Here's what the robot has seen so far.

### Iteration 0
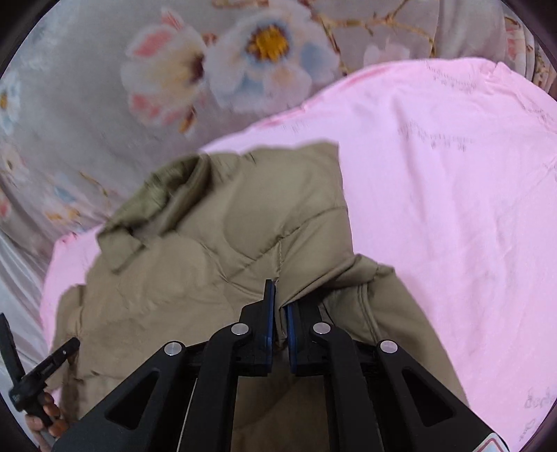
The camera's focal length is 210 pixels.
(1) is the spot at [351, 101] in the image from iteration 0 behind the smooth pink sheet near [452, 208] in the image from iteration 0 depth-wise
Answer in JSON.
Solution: {"value": true}
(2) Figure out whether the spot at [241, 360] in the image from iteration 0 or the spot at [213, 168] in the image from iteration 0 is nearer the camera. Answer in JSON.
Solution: {"value": "spot at [241, 360] in the image from iteration 0"}

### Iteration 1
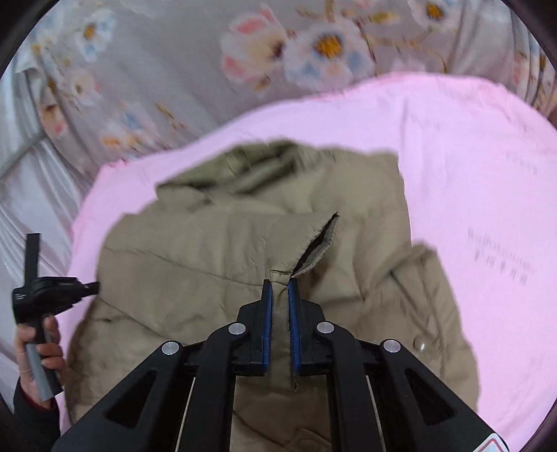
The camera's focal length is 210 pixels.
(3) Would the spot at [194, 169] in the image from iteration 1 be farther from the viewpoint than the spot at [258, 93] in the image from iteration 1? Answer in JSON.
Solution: {"value": false}
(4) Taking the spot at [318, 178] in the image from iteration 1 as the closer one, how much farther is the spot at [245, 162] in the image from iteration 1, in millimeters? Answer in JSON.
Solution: {"value_mm": 78}
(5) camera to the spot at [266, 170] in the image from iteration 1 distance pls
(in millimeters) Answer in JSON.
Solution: {"value_mm": 263}
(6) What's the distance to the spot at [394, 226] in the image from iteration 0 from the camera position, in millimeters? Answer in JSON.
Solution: {"value_mm": 150}
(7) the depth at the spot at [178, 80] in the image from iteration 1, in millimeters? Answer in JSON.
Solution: {"value_mm": 403}
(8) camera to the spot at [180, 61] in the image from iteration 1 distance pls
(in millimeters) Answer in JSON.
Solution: {"value_mm": 357}
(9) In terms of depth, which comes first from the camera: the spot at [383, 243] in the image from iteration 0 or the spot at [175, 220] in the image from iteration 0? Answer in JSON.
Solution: {"value": "spot at [383, 243] in the image from iteration 0"}
